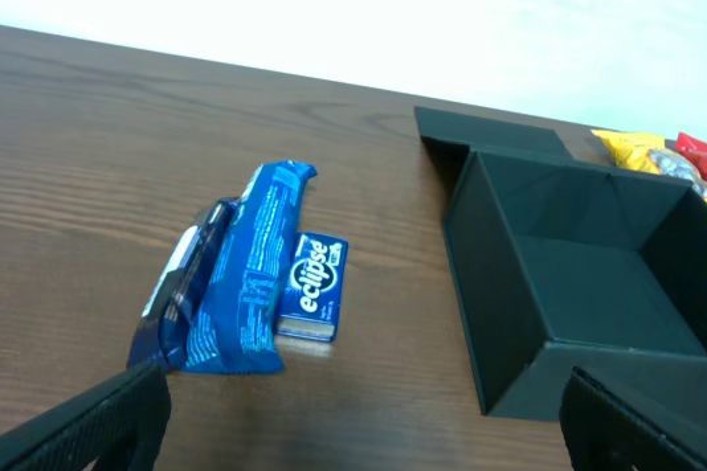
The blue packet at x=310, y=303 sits 0.178 m from the gripper's fingertips.
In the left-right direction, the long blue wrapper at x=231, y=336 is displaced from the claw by 0.070 m left.
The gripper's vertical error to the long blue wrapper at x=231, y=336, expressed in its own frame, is 0.080 m down.
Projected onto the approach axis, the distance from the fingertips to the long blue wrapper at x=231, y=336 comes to 0.114 m.
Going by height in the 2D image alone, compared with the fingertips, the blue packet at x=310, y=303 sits higher.
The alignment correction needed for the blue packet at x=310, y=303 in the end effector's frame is 0.032 m left and 0.085 m down.
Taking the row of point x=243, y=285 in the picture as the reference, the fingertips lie below it.
